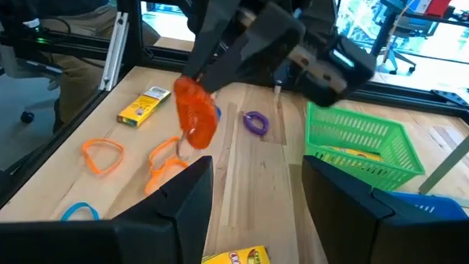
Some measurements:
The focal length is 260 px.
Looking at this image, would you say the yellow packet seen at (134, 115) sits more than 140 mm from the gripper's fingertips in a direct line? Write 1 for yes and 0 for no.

1

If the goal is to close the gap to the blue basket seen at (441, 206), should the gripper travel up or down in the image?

Down

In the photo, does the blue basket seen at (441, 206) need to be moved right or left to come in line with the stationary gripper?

Left

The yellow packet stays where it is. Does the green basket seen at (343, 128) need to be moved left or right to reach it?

Left

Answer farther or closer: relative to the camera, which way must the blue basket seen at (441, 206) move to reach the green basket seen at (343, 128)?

Farther

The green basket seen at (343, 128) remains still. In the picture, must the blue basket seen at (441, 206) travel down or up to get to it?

Up

